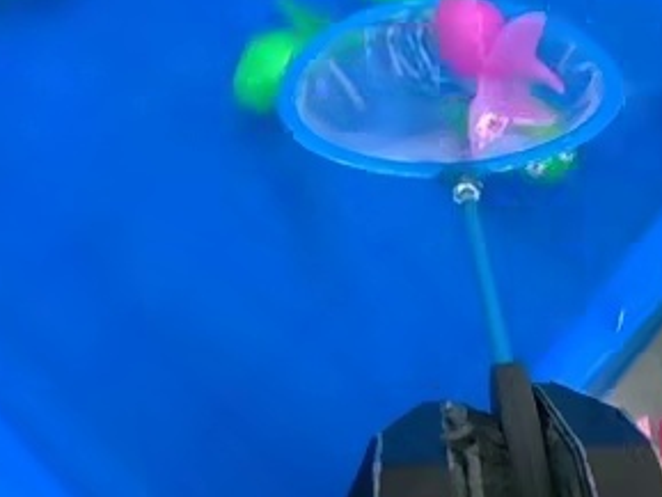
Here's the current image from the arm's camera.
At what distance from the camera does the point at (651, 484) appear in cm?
6.6
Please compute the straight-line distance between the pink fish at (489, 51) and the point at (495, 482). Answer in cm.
15.6
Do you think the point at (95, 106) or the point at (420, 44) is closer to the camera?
point at (420, 44)
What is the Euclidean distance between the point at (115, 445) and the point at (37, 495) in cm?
7.0
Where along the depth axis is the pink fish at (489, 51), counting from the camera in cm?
21.2
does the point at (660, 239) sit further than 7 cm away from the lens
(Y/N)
Y.
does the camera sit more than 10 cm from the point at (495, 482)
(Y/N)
N.
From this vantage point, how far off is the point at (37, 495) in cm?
14.9
